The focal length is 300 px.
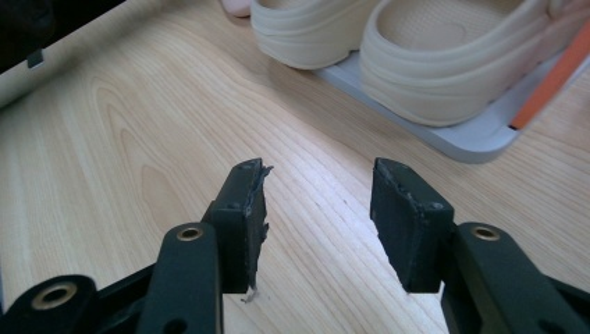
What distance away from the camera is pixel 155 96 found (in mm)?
298

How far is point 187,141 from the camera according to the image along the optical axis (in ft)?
0.83

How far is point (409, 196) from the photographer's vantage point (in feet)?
0.26

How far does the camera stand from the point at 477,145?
0.18 metres

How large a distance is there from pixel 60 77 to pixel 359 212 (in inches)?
15.49

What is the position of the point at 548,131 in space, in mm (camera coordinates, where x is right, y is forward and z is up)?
(158, 186, 22)

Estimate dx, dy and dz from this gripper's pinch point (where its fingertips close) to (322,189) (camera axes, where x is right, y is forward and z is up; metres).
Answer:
(0.010, 0.088, -0.007)

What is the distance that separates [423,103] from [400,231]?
0.374ft

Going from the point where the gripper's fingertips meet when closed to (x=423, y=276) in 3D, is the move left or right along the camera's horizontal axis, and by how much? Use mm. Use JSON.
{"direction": "right", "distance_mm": 25}

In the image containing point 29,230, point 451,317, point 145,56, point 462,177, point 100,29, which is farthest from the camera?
point 100,29

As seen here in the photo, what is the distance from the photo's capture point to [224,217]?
0.07m

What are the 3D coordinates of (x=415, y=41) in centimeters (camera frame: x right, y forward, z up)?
(8.0, 19.7, 8.3)

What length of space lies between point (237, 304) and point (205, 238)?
0.400 feet

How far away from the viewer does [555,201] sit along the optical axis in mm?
164

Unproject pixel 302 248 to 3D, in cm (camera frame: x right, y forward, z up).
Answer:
(0.5, 18.2, -4.9)

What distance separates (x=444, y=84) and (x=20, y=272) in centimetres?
31.5

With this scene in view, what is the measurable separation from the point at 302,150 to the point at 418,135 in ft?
0.26

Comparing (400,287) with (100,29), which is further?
(100,29)

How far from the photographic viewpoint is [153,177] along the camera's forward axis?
0.789 ft

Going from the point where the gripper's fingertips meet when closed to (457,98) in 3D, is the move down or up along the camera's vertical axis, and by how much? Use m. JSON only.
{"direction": "up", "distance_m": 0.047}

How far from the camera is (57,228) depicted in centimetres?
23.5

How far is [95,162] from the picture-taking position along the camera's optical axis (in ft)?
0.88

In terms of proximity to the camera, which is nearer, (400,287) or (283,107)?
(400,287)

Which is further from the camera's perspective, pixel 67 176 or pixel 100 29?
pixel 100 29

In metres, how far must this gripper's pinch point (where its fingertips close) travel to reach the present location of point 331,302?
0.08

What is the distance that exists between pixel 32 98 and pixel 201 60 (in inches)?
8.53

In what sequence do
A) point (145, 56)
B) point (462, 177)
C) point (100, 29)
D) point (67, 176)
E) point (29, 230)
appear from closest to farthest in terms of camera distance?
1. point (462, 177)
2. point (29, 230)
3. point (67, 176)
4. point (145, 56)
5. point (100, 29)
